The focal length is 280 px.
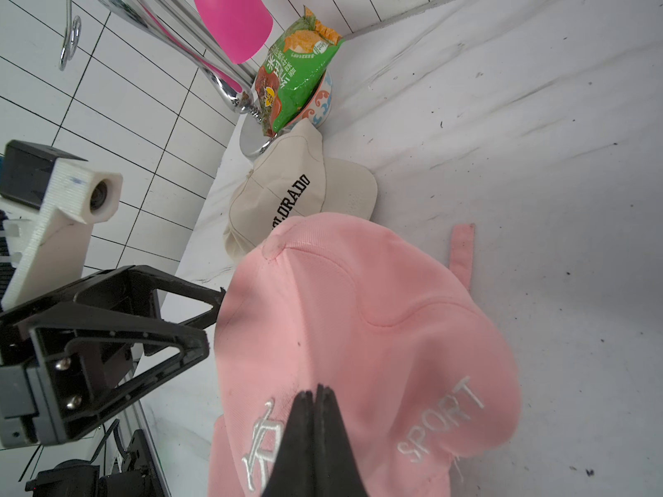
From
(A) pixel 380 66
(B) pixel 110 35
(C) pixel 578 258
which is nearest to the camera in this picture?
(C) pixel 578 258

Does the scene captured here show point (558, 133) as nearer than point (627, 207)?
No

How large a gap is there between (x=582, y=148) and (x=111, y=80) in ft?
2.36

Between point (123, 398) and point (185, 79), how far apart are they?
2.148 ft

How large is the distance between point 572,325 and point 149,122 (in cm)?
72.8

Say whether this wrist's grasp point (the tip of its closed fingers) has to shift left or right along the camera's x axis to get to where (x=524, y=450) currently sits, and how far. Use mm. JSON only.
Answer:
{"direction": "right", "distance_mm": 129}

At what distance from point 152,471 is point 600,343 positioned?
1.841 ft

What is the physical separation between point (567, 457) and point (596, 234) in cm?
13.4

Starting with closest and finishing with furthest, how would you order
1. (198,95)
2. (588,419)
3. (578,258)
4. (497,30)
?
(588,419)
(578,258)
(497,30)
(198,95)

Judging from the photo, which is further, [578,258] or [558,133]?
[558,133]

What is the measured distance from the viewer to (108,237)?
55.7 centimetres

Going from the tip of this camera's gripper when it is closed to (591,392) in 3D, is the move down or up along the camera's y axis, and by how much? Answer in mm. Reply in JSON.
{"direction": "down", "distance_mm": 30}

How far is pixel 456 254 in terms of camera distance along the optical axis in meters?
0.25

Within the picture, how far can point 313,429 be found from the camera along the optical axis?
75mm

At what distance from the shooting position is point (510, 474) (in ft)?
0.61

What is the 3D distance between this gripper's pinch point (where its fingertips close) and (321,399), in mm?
10

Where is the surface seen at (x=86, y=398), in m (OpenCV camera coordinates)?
(-0.132, 0.075, 0.142)

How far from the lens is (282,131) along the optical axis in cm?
38.1

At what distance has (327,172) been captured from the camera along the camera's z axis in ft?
1.23

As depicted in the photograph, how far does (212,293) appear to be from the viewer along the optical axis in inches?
8.51

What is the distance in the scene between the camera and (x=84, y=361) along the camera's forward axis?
0.455 ft

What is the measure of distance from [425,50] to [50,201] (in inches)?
15.63

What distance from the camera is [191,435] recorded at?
1.280 feet

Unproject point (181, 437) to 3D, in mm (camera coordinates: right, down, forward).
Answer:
(-223, 263, 400)

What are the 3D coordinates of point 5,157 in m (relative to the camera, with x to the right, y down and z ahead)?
(-0.169, -0.044, 0.133)

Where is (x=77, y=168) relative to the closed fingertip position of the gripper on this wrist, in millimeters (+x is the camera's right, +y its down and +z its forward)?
(-133, -91, 48)

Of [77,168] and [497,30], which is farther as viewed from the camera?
[497,30]
